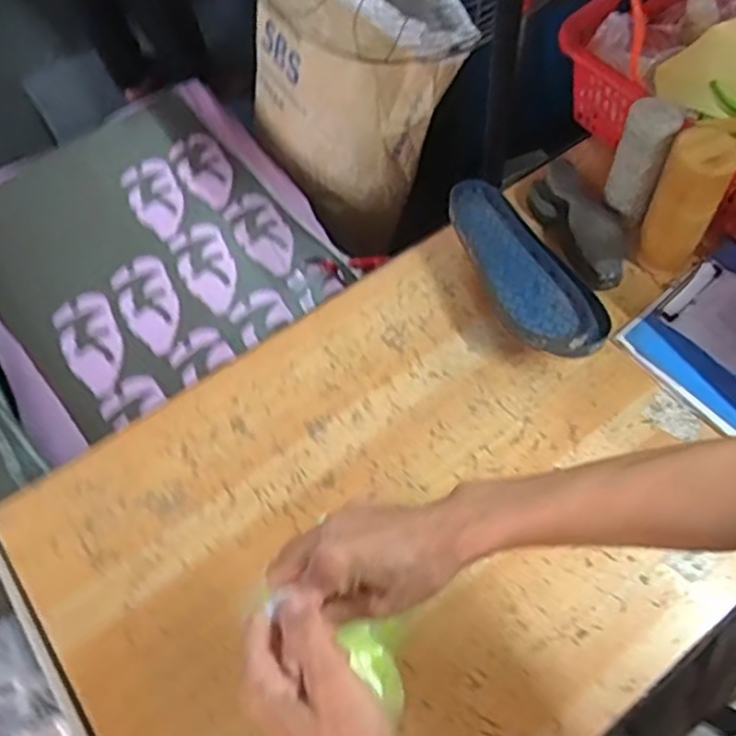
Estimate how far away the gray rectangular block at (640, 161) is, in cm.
93.8
